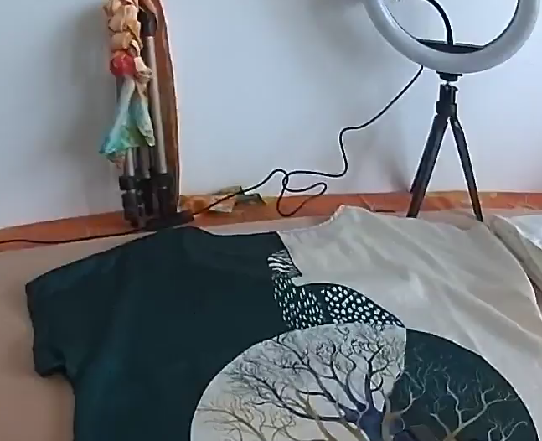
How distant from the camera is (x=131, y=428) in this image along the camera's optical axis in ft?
1.216

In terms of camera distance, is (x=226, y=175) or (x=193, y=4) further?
(x=226, y=175)

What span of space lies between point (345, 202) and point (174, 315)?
0.379m

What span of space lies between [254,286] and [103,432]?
24.5cm

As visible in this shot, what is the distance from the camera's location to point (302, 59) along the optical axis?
0.731 m

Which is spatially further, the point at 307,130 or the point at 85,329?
the point at 307,130

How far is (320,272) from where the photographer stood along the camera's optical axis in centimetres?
58.9

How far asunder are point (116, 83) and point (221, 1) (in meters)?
0.188

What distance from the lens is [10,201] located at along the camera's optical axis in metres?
0.735

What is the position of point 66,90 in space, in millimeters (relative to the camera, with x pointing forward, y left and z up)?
(685, 285, 193)

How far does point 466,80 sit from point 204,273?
53.7 cm

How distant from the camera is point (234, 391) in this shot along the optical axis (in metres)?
0.414

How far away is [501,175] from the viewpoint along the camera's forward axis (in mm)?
874

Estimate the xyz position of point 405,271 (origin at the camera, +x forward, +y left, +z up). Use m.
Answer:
(0.589, -0.159, -0.056)

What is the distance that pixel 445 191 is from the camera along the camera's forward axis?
85.5 cm

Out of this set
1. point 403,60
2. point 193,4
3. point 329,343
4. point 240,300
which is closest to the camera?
point 329,343

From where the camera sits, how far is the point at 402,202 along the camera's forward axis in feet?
2.657

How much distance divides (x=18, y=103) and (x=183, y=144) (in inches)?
9.94

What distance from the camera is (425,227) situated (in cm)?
69.0

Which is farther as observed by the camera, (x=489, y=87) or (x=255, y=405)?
(x=489, y=87)

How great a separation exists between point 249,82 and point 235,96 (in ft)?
0.095

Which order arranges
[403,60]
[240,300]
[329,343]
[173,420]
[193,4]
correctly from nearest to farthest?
[173,420] < [329,343] < [240,300] < [193,4] < [403,60]

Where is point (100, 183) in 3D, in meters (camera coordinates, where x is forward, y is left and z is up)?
(0.754, 0.257, 0.060)
